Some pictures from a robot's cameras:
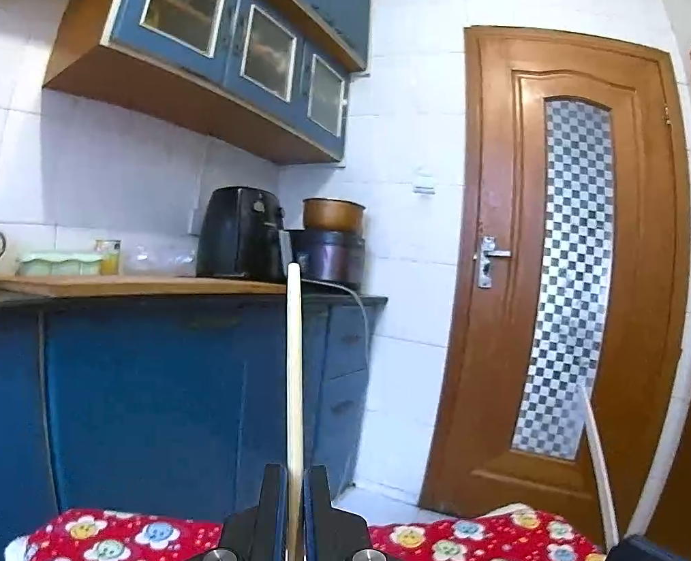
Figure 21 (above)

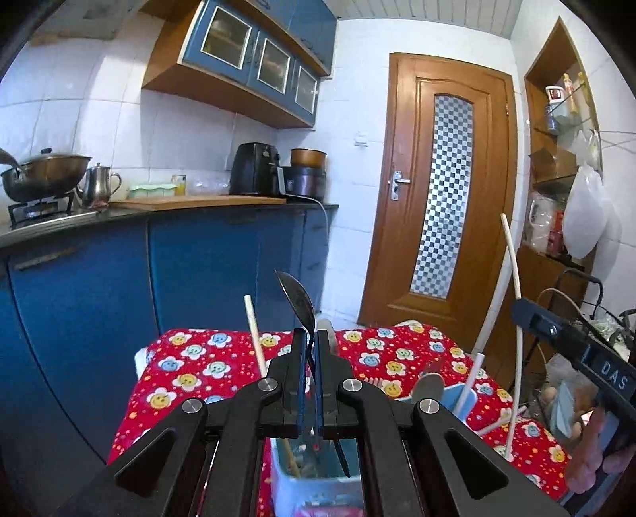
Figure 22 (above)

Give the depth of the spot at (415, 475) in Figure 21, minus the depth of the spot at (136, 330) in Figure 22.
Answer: 3.2 feet
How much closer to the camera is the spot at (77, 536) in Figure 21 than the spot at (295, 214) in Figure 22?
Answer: 2.9 feet
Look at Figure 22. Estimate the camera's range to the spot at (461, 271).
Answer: 4.3 feet
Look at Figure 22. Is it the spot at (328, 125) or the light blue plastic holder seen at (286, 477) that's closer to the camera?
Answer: the light blue plastic holder seen at (286, 477)
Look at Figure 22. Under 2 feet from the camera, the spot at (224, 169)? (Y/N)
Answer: N
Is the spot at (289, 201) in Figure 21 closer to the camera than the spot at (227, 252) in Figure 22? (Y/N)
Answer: N
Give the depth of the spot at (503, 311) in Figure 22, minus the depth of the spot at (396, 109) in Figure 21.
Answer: -1.6 feet
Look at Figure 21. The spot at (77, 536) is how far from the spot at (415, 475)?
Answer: 4.7 feet
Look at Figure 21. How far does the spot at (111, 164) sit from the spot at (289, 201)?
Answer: 2.8 feet
